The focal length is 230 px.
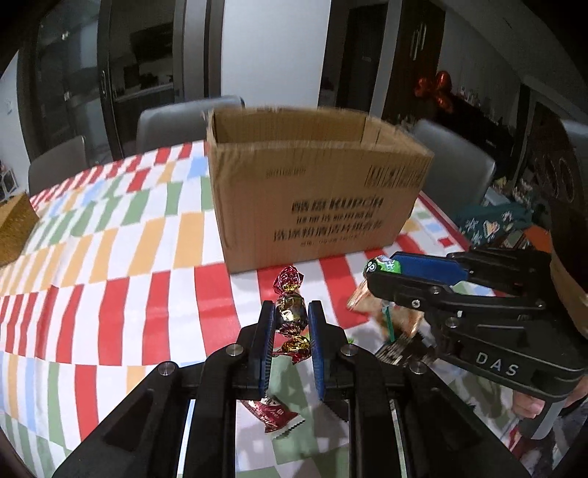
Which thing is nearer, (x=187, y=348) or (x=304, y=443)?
(x=304, y=443)

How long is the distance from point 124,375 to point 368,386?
229 mm

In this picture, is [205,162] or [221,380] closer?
[221,380]

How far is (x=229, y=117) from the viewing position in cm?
24.6

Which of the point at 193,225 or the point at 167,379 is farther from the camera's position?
the point at 193,225

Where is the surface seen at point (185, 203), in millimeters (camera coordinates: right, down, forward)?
(-176, -78, 343)

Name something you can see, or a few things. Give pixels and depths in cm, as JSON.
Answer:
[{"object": "foil-wrapped candy", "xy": [290, 311], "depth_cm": 12.1}, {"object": "open cardboard box", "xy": [312, 191], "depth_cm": 19.6}, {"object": "red packet", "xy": [274, 414], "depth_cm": 14.5}, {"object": "striped tablecloth", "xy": [110, 257], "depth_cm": 25.0}]

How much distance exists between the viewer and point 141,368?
0.541ft

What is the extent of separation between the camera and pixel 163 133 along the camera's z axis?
56.4cm

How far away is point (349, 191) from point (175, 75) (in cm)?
157.0

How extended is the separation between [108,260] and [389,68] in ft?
9.142

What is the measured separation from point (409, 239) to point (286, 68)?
124.8 centimetres

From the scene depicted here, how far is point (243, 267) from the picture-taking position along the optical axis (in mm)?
251

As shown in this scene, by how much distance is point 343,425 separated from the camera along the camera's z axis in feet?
0.498

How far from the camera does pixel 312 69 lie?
3.368 feet

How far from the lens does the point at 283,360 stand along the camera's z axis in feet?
0.637

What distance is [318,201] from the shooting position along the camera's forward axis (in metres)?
0.207

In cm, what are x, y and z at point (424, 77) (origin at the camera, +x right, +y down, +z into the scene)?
(146.9, -190.5, 161.1)
